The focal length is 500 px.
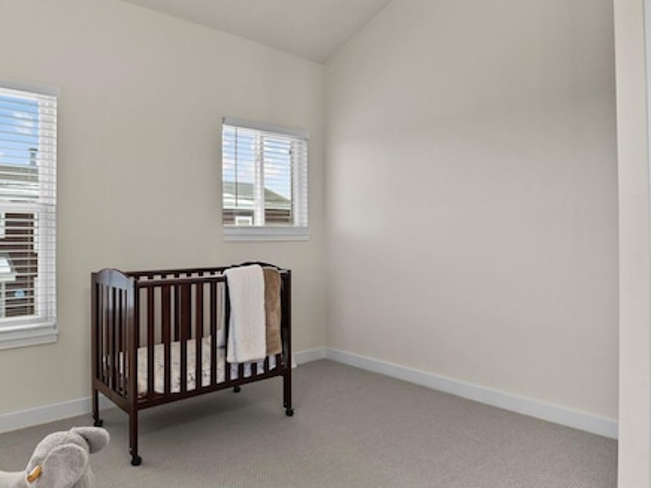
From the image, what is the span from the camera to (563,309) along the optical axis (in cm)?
285

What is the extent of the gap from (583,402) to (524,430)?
35 centimetres

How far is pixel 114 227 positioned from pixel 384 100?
208 cm

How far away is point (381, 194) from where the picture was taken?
3704mm

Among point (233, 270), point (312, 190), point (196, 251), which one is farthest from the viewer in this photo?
point (312, 190)

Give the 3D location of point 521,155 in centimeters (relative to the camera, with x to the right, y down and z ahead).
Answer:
(112, -51, 298)

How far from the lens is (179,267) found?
3204 millimetres

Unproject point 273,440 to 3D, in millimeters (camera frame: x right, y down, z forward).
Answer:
(-261, 982, 2487)

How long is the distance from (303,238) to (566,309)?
192 cm

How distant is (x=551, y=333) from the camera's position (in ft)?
9.49

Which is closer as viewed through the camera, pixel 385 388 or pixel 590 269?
pixel 590 269

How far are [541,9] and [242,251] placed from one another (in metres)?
2.36

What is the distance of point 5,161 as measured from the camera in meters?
2.49

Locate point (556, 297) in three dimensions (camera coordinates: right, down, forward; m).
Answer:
(1.26, 0.30, 2.87)

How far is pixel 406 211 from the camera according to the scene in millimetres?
3556

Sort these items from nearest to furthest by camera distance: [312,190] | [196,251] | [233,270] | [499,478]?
1. [499,478]
2. [233,270]
3. [196,251]
4. [312,190]

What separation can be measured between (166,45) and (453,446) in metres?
2.86

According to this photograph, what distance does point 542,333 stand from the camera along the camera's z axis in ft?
9.60

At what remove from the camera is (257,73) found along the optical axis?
3643 mm

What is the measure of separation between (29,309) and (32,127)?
0.99m

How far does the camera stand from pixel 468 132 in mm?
3207

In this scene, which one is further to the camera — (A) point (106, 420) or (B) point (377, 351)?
(B) point (377, 351)
